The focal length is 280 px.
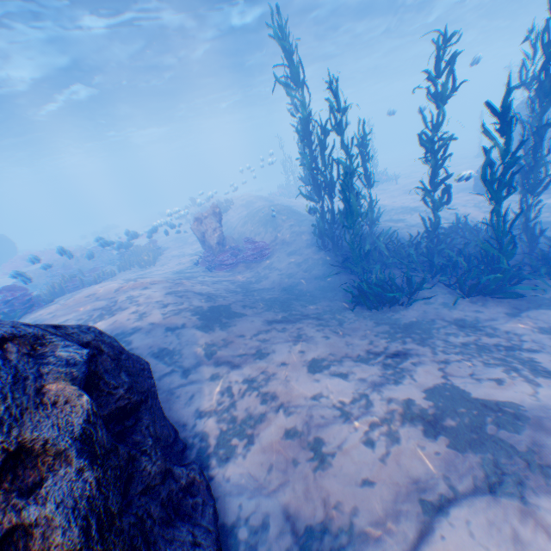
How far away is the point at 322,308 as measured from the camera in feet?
25.0

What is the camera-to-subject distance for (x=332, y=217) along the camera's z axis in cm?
968

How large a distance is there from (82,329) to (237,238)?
1295 centimetres

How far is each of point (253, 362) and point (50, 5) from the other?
1816 centimetres

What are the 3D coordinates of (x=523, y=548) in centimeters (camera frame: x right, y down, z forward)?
(204, 225, 226)

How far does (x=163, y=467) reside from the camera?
2736 millimetres

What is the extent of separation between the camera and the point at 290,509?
9.58ft

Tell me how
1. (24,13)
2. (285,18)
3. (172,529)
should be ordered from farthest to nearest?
(285,18) > (24,13) > (172,529)

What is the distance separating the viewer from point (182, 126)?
147 ft

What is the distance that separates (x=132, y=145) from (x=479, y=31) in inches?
2118

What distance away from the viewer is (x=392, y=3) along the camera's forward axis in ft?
65.8

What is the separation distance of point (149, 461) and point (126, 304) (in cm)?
589

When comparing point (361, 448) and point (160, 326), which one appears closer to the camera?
point (361, 448)

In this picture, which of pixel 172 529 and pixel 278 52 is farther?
pixel 278 52

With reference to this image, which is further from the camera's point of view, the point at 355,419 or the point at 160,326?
the point at 160,326

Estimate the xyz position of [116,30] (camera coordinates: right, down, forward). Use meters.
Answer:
(-8.79, -13.56, 15.25)

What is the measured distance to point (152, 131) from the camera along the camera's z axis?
43.2 m

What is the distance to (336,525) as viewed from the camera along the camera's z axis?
2686 mm

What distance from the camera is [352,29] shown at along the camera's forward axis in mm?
22953

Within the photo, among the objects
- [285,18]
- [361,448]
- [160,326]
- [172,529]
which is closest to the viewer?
[172,529]

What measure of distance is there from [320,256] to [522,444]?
844 cm

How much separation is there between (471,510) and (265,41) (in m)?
27.6

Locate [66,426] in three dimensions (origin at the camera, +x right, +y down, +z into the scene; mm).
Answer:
(-1483, 1073, 1957)
